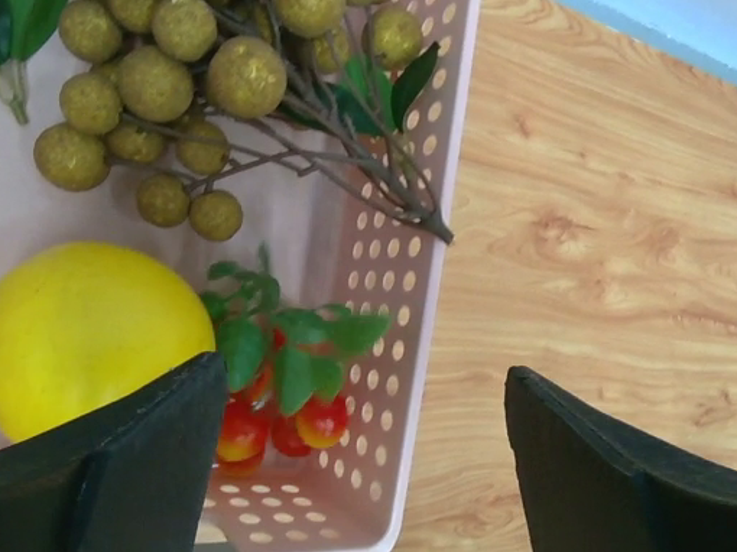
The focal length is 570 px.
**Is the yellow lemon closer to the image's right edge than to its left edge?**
no

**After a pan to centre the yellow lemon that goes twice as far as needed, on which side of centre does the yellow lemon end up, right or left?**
right

